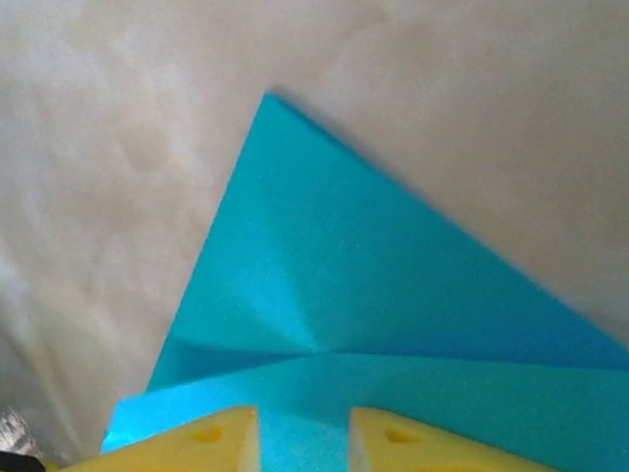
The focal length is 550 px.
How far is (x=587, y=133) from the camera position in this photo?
2.45 inches

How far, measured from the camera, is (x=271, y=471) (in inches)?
4.04

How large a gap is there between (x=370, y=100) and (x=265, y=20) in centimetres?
2.0

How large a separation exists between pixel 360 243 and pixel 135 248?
0.057 meters

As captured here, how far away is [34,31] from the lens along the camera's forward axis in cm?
10.8

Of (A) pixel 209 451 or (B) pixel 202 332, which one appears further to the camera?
(B) pixel 202 332

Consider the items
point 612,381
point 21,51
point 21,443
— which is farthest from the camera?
point 21,443

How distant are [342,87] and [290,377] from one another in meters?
0.049

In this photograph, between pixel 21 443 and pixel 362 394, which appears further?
pixel 21 443

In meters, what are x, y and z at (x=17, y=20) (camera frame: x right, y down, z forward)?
(-0.061, -0.044, 0.110)

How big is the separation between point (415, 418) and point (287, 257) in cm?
3.1

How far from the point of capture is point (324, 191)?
81mm

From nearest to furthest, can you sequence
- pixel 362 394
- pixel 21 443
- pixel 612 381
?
pixel 612 381 → pixel 362 394 → pixel 21 443

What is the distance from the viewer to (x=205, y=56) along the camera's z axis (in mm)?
87

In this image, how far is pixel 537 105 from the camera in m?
0.064

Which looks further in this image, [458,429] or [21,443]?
[21,443]

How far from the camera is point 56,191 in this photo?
0.124m

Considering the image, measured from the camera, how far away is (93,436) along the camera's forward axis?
0.517ft

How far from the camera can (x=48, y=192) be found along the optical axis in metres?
0.126

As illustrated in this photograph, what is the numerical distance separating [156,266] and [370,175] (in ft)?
0.186

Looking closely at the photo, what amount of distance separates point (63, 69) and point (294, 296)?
0.216 ft

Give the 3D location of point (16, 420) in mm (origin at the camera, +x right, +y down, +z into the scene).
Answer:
(-102, 63, 186)

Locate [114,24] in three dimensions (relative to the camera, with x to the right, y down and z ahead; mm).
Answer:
(-35, -37, 96)
